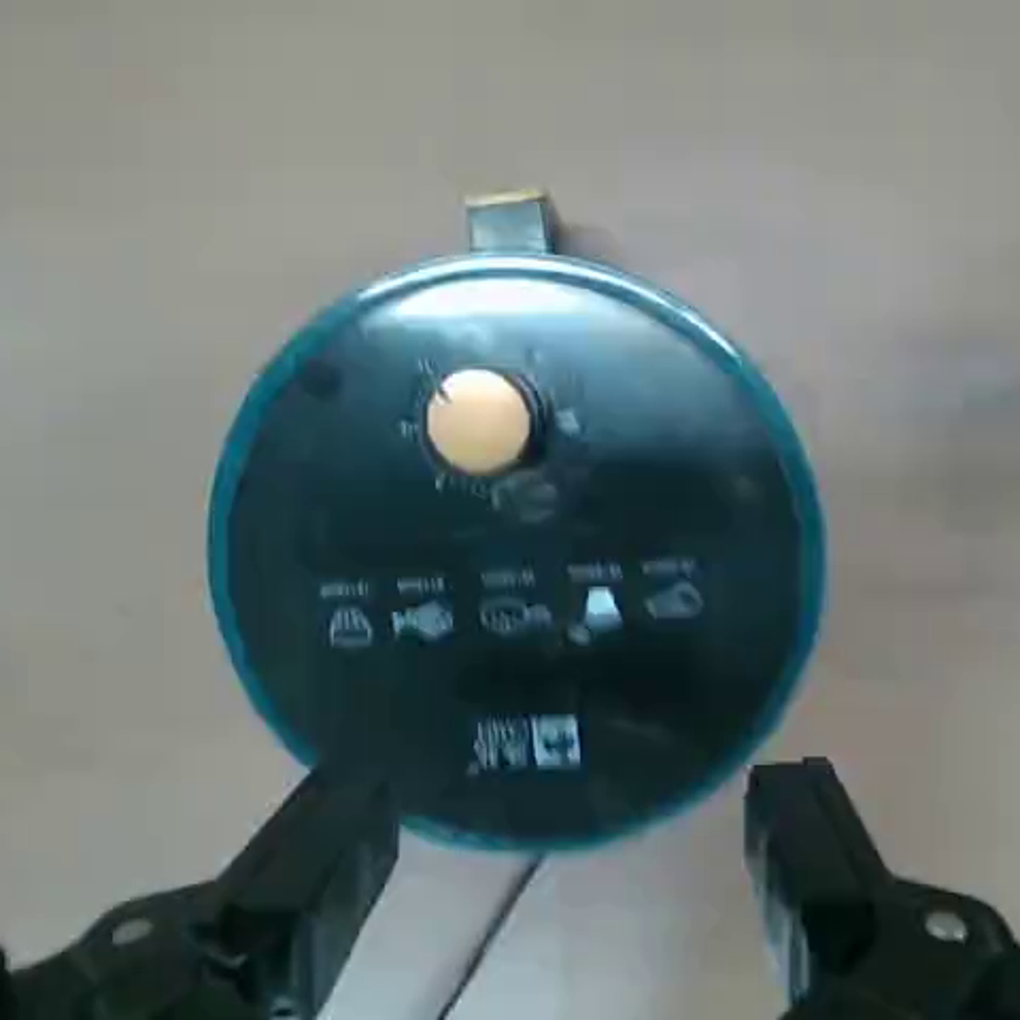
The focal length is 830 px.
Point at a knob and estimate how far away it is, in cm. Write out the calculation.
Location: (479, 415)
Edge pixels: (430, 397), (525, 445)
Size in the image = √((525 − 430)² + (445 − 397)²) = 106 px
Physical size ≈ 3.2 cm
Distance from the camera = focal length × physical size / size in the image = 830 × 3.2 / 106 = 25.1 cm
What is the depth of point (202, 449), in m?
0.54
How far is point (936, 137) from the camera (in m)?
0.49
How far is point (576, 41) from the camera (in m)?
0.48
